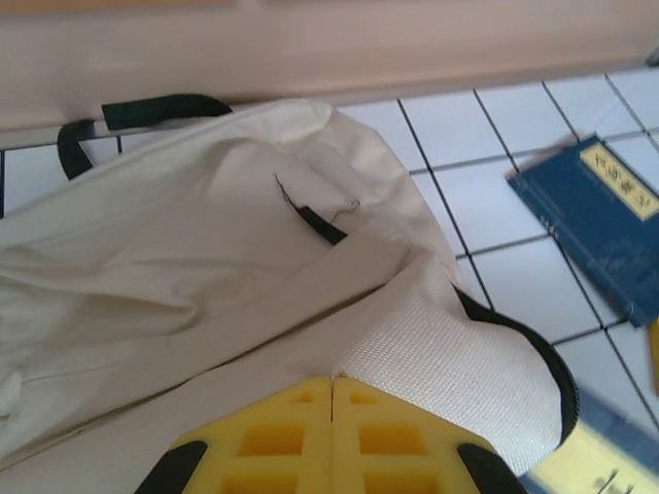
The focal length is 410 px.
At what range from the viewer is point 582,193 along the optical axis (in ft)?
1.38

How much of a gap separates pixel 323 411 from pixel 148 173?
342 millimetres

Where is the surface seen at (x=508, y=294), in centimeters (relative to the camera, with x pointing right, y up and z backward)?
(16.9, -4.3, -37.9)

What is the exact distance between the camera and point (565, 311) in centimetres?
38.0

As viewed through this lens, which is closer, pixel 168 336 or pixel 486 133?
pixel 168 336

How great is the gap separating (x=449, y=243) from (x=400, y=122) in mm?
151

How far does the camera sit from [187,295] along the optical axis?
324 millimetres

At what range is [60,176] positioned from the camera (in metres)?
0.37

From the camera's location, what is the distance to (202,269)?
338 mm

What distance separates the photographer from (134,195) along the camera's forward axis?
35.7 cm

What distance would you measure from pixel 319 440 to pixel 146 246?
312mm

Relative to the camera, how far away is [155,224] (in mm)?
347

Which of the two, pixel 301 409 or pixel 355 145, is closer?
pixel 301 409

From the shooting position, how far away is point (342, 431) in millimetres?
68

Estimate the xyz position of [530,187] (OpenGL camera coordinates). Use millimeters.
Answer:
(212, 64, -422)

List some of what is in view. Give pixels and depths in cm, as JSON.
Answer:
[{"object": "soft cream student bag", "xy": [207, 279], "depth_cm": 33.4}, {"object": "back wall", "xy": [310, 42], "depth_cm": 40.8}]

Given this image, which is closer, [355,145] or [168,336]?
[168,336]

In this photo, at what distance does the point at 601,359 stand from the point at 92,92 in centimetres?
53.6
